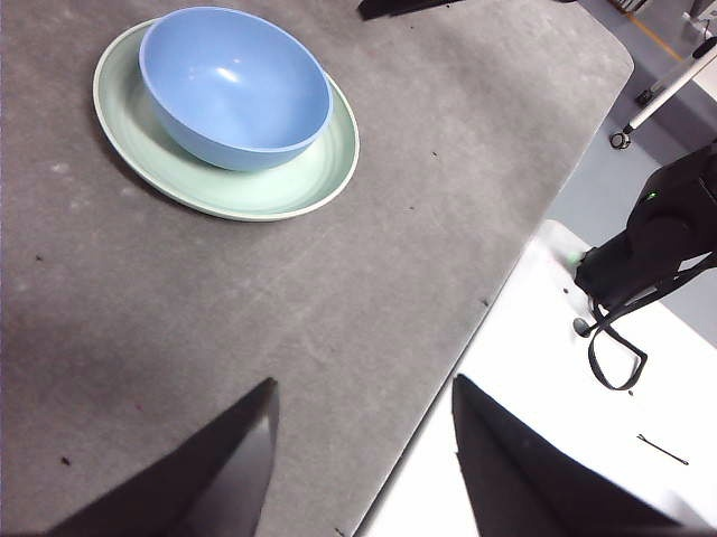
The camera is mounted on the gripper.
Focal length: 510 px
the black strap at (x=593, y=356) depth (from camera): 45.4 cm
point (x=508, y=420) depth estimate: 9.7 cm
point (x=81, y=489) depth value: 26.5 cm
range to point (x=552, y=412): 41.1 cm
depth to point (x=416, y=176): 47.7 cm
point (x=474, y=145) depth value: 53.4 cm
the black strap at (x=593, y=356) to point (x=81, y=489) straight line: 39.9 cm
